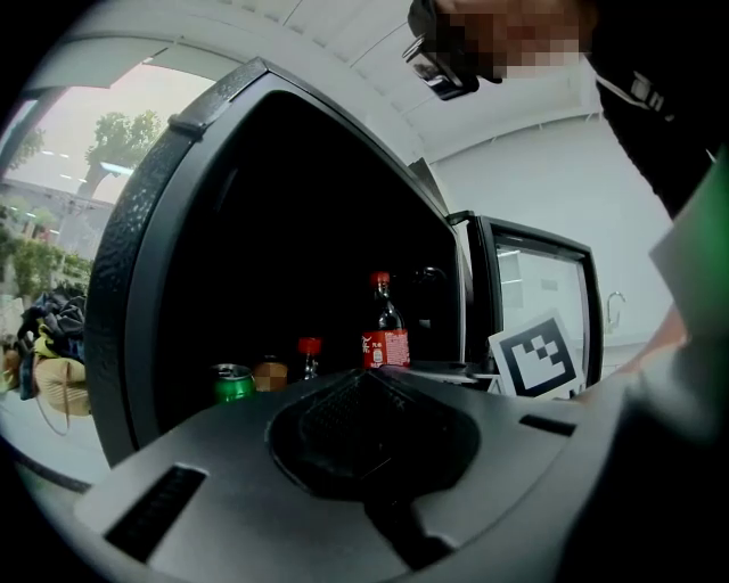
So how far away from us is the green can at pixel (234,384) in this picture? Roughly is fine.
about 144 millimeters
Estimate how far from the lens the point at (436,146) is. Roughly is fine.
about 1616 millimeters
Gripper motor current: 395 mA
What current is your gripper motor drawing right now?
My gripper motor is drawing 395 mA.
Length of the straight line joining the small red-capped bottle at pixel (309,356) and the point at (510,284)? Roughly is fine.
about 345 millimeters
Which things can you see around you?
I can see a dark open cabinet with bottles and a green can inside, a black-and-white square marker, a window, a pile of clothes and bags, and a person's arm.
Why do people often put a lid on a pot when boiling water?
A lid keeps the heat in, so the water boils faster.
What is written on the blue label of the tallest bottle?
Its label is red, not blue.
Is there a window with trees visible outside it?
Yes, trees can be seen through the window on the left.
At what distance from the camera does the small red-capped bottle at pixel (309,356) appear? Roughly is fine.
about 198 millimeters
